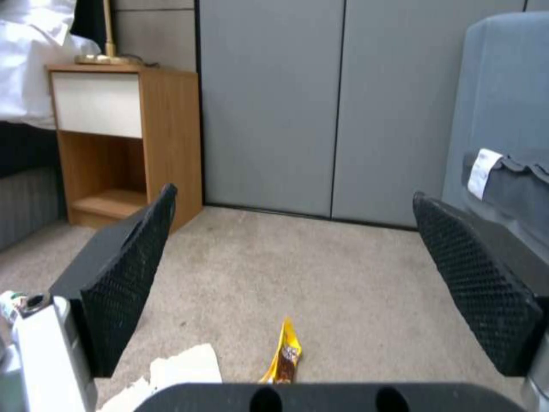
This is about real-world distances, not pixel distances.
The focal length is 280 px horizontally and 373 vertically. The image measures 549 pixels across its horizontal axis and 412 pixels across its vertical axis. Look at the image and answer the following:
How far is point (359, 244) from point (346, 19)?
0.615 meters

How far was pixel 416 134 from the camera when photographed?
1.038m

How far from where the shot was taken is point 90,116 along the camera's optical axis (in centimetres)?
90.5

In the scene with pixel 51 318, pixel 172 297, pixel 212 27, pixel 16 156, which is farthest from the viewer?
pixel 212 27

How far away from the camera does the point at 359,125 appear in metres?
1.075

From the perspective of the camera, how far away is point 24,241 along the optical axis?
94.2cm

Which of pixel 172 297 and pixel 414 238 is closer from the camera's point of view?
pixel 172 297

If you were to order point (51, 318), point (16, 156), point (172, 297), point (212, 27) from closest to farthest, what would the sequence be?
point (51, 318) → point (172, 297) → point (16, 156) → point (212, 27)

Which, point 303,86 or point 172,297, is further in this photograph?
point 303,86

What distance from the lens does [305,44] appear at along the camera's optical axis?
105.1 cm

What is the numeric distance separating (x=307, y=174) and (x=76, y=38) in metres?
0.944

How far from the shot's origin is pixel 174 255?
895 mm

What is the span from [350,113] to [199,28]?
65.1 centimetres

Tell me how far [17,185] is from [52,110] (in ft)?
0.714

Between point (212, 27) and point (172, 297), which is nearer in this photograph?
point (172, 297)

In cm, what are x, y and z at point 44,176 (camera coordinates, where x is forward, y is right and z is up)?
(102.1, -84.9, 9.0)

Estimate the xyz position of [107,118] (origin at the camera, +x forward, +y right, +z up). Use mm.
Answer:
(888, -533, 218)

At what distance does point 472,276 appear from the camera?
0.087 metres

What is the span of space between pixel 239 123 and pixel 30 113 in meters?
0.689

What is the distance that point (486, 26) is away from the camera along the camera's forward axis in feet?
2.622

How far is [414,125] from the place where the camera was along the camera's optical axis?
103.2 cm

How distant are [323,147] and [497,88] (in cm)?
56.0

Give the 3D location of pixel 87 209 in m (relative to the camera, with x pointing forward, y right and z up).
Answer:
(1.025, -0.690, -0.002)
